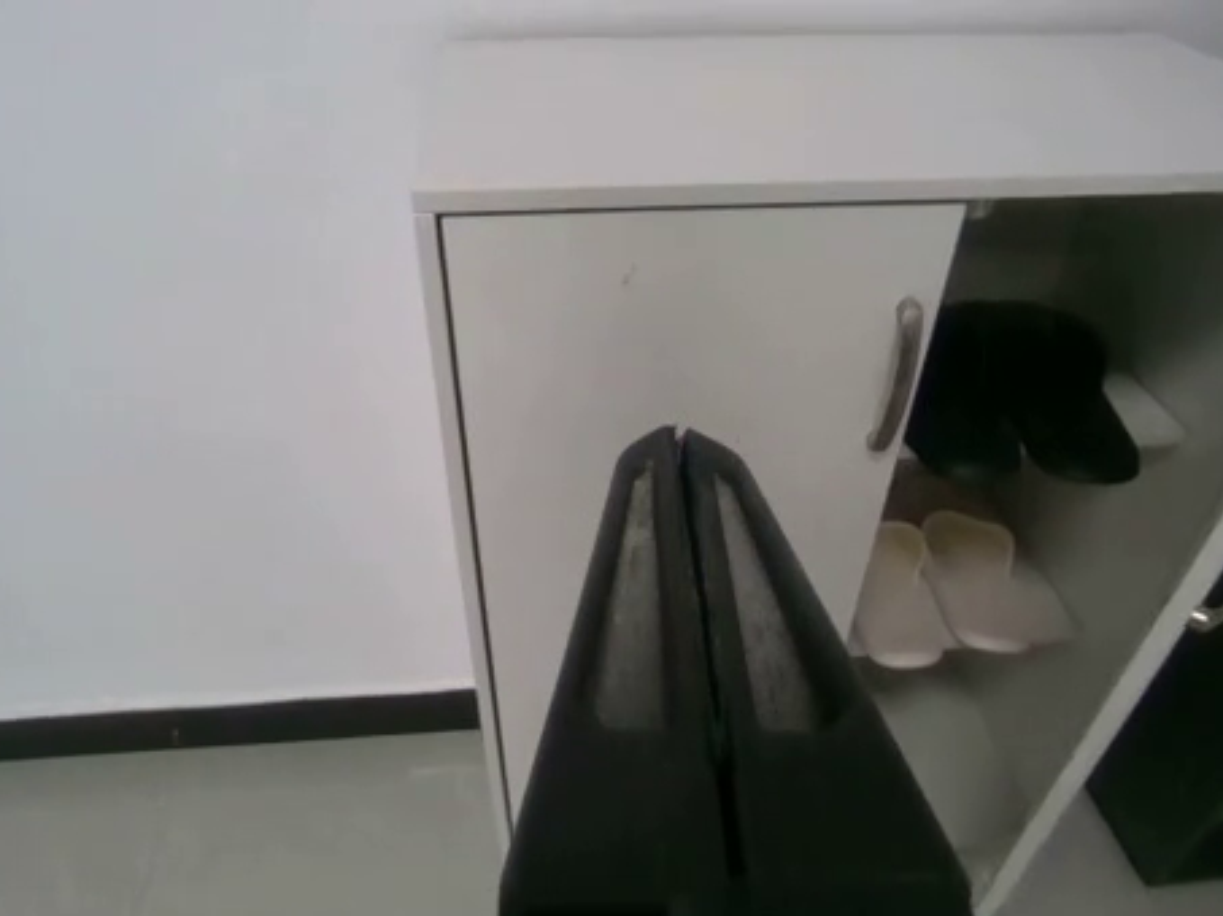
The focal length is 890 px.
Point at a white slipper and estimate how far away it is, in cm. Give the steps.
Position in the image: (1002, 609)
Edges: (932, 518), (1028, 645)
Size in pixels = sqrt((1028 - 932)^2 + (645 - 518)^2) = 159 px
Real size ≈ 14.3 cm
Depth = focal length * real size / size in pixels = 890 * 14.3 / 159 = 80.0 cm
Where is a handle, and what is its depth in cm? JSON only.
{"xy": [908, 355], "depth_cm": 48.1}
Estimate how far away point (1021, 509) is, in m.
0.88
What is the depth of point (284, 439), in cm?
82.6
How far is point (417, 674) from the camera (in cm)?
104.7
